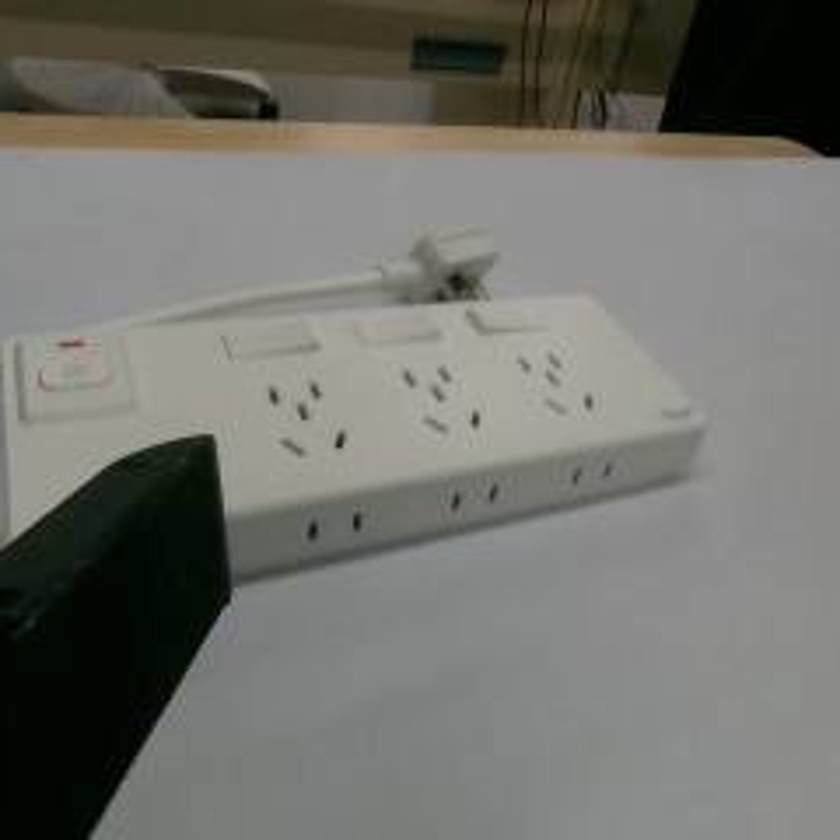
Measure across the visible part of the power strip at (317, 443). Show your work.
Physical span: about 21.3 cm
Opposite edges: (10, 468), (701, 412)
Span in the image = sqrt((701 - 10)^2 + (468 - 412)^2) = 693 px
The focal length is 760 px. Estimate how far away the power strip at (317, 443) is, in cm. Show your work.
Depth = focal length * physical span / span in the image = 760 * 21.3 / 693 = 23.4 cm
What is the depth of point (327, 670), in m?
0.192
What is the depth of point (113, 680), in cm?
7.4
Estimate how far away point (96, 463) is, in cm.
19.6
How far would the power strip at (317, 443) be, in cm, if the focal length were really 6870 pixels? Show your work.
Depth = focal length * physical span / span in the image = 6870 * 21.3 / 693 = 211.2 cm
